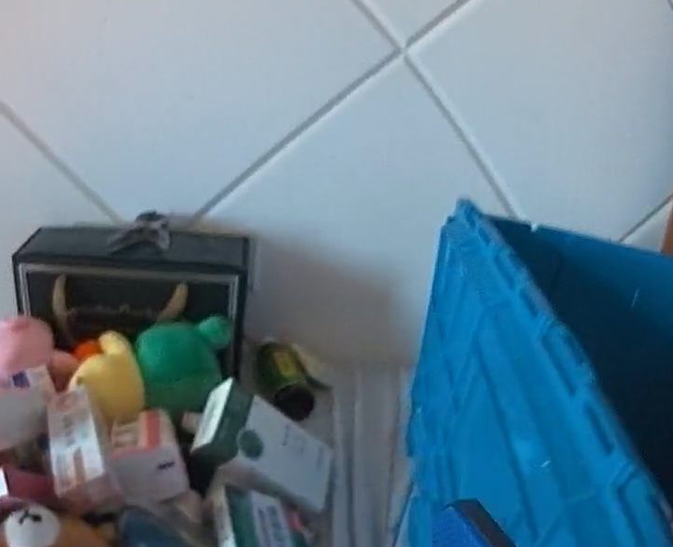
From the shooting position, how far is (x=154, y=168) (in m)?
0.739

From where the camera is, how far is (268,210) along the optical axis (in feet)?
2.563

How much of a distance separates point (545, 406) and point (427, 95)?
0.567 m

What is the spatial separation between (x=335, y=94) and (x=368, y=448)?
44.8cm

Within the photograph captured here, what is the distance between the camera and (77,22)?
64.9 cm

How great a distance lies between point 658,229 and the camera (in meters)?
0.867

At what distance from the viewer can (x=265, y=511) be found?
0.479m

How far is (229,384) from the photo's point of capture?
53.9 centimetres

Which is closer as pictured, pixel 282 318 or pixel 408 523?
pixel 408 523

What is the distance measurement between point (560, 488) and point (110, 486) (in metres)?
0.335

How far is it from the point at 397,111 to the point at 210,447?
498mm

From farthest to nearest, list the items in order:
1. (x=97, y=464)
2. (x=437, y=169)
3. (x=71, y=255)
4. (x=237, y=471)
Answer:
1. (x=437, y=169)
2. (x=71, y=255)
3. (x=237, y=471)
4. (x=97, y=464)

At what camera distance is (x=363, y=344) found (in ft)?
2.882

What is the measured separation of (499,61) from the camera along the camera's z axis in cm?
74.3

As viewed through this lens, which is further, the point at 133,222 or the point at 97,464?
the point at 133,222

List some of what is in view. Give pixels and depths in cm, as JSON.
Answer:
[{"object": "bin", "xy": [535, 445], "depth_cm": 26.6}]

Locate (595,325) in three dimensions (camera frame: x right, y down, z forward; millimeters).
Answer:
(289, 49, 588)

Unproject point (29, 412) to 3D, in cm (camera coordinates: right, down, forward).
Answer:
(-27.7, 12.6, 45.8)
